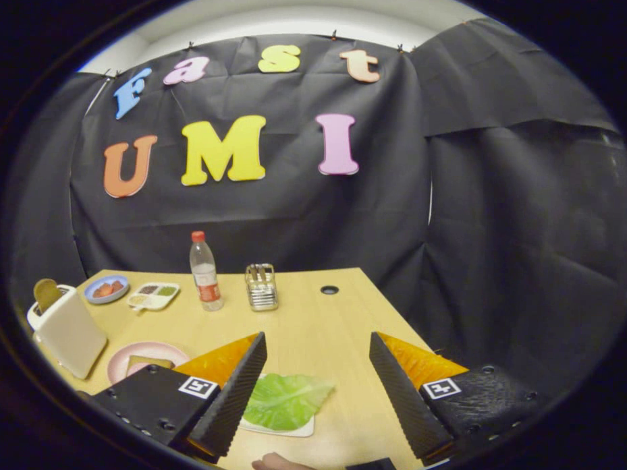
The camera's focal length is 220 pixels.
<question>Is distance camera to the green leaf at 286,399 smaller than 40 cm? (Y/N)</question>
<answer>Y</answer>
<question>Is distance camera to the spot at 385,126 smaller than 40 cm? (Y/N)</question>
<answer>N</answer>
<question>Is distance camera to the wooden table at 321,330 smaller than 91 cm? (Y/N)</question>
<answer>Y</answer>
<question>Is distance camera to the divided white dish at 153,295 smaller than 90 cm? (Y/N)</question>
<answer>Y</answer>
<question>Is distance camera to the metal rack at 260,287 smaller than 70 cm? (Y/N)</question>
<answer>Y</answer>
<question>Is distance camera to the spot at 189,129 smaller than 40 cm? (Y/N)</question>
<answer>N</answer>
